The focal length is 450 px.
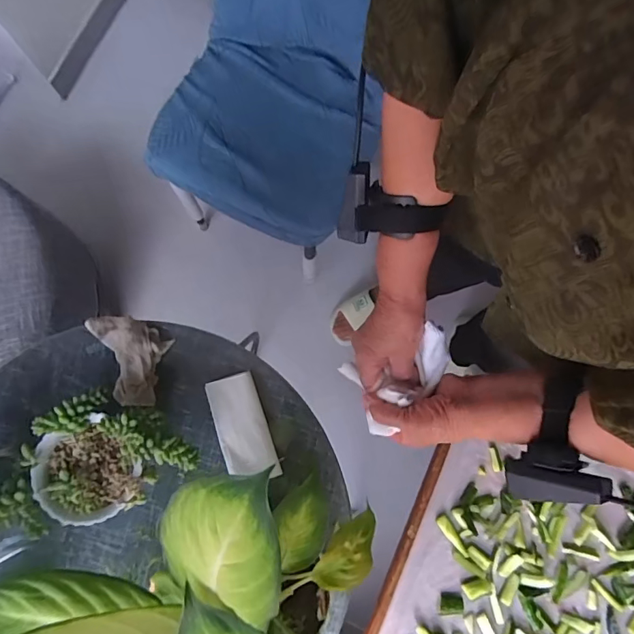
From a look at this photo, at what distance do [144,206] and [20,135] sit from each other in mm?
384

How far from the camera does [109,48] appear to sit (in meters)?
1.30

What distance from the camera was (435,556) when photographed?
0.63 m

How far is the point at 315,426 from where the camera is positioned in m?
0.62

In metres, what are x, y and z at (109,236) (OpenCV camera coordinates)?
(-0.676, -0.263, 1.476)

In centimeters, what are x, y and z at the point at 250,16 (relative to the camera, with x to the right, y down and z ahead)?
(-11.8, -53.4, 80.6)

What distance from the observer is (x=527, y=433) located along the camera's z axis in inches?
14.32

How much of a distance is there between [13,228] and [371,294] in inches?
30.65

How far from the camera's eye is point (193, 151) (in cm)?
81.5

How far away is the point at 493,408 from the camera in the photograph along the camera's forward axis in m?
0.39

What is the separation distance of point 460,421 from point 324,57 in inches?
29.11

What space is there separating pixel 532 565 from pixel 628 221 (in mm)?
596

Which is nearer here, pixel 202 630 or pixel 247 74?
pixel 202 630

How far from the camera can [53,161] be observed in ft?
4.42

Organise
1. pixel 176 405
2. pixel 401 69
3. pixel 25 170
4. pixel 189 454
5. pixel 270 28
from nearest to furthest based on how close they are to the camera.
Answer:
pixel 401 69 → pixel 189 454 → pixel 176 405 → pixel 270 28 → pixel 25 170

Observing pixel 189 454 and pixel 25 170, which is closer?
pixel 189 454

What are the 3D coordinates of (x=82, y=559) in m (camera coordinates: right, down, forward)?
(-0.298, 0.309, 0.577)

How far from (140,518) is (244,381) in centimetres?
22.3

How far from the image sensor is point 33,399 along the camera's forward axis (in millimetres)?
607

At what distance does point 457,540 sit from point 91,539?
487 mm

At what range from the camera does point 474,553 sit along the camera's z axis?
24.73 inches

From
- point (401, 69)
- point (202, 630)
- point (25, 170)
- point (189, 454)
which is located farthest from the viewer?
point (25, 170)

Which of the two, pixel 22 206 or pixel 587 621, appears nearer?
pixel 587 621
